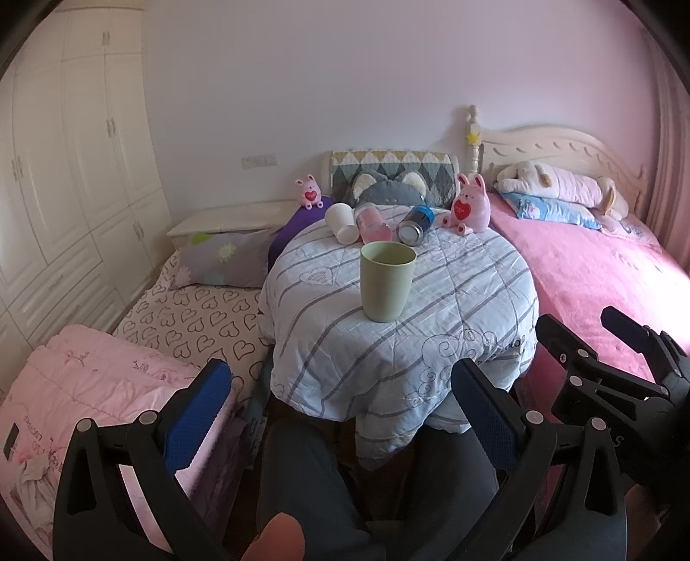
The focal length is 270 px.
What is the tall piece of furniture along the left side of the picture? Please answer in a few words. A white wardrobe
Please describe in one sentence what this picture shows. The picture shows a bedroom in which several cups and pink rabbit figures stand or lie on a surface covered by a striped quilt, with pink bedding on either side and black gripper parts in the foreground.
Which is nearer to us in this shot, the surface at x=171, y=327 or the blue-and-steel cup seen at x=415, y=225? The blue-and-steel cup seen at x=415, y=225
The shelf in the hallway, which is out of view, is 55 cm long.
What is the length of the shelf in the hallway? The shelf in the hallway is 55 cm long.
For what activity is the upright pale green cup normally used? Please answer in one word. Drinking
